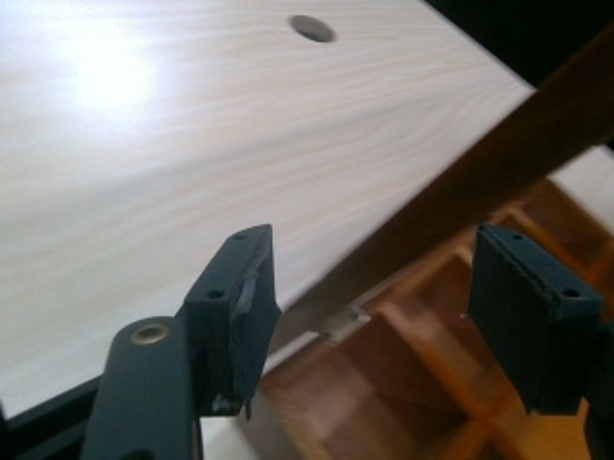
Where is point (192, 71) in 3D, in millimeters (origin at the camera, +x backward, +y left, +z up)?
(-323, 87, 121)

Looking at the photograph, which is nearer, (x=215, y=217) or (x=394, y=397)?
(x=394, y=397)

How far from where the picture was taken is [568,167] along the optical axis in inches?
16.55

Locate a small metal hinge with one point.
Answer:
(340, 321)

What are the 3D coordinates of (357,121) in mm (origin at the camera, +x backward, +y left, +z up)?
(-350, -43, 92)

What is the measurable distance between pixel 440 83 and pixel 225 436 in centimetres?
40.4

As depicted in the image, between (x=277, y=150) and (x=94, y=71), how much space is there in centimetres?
13.3

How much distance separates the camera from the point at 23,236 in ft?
0.679

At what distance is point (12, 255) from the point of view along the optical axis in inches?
7.87

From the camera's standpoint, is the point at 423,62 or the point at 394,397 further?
the point at 423,62

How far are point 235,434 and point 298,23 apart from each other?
1.264 feet

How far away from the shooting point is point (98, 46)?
30.8 centimetres

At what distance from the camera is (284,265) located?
0.241 meters

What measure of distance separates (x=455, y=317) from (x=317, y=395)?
0.095 meters

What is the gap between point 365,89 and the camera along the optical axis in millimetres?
387

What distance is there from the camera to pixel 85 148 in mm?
249

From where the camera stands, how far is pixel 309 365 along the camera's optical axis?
0.661ft

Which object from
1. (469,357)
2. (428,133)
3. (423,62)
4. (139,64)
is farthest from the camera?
(423,62)
